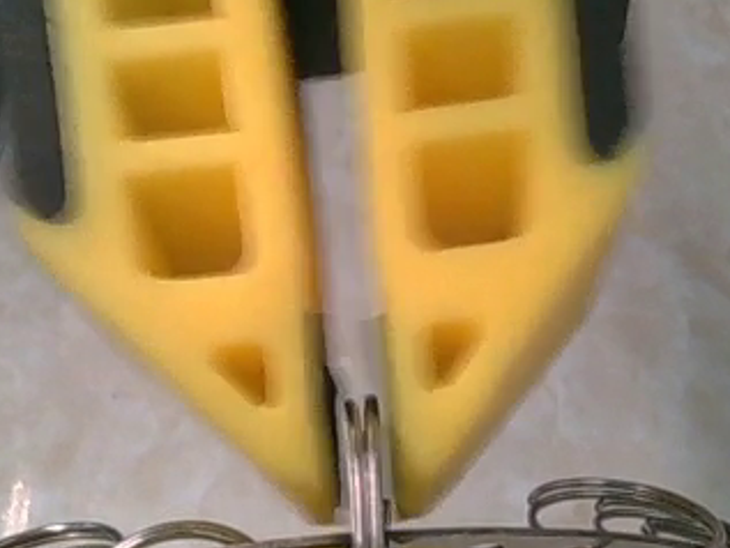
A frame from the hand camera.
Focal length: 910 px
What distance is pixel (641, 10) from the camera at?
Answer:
approximately 55.6 centimeters
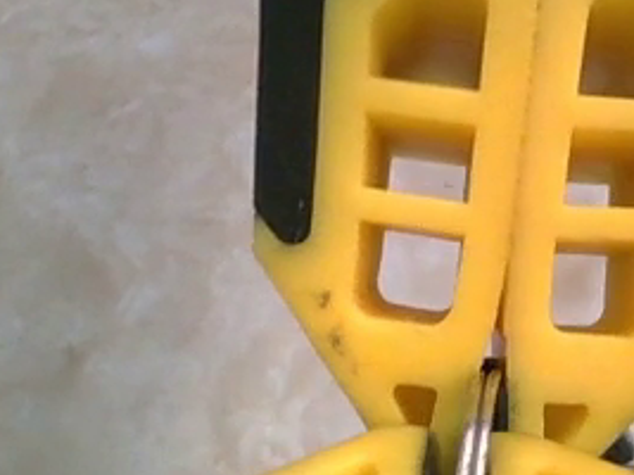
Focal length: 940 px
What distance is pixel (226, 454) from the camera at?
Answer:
approximately 37.1 centimeters
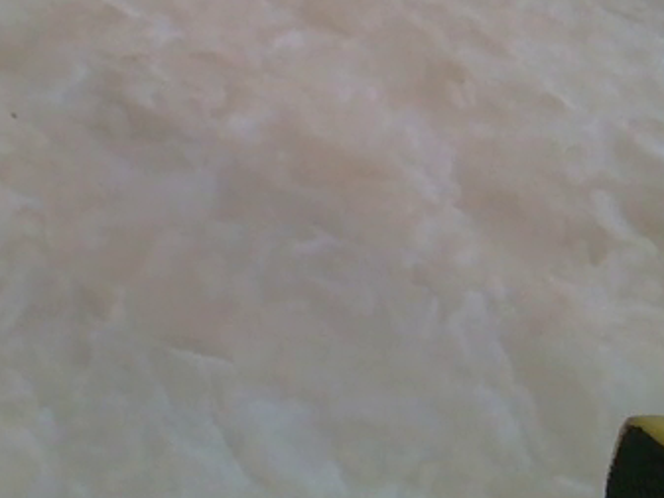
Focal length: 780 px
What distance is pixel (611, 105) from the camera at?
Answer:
approximately 38.7 centimeters
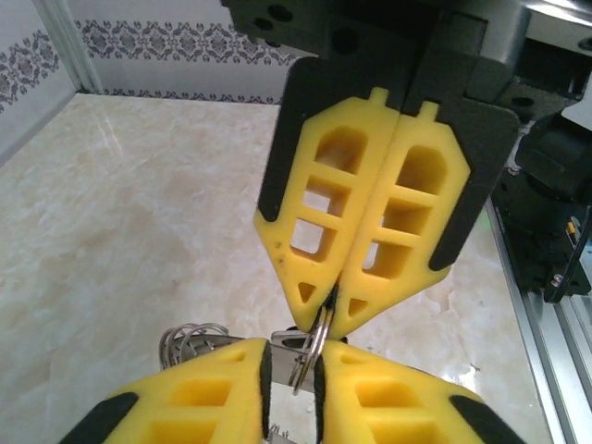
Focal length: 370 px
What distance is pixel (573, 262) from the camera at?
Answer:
approximately 35.4 centimeters
